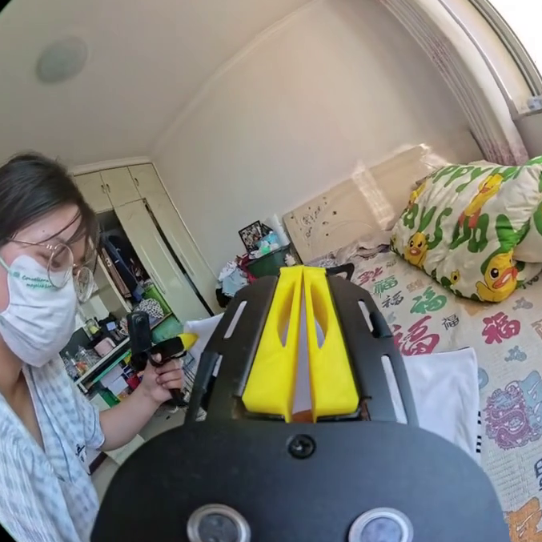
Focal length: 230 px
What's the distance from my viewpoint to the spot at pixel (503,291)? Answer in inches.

around 20.3 inches

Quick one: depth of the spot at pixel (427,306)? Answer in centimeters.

around 85.6 centimeters

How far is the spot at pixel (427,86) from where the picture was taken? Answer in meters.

around 1.401 meters

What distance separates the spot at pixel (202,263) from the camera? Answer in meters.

around 3.522 meters

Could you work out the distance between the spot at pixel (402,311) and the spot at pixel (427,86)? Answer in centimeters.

around 222.0 centimeters

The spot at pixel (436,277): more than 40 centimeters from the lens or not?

yes

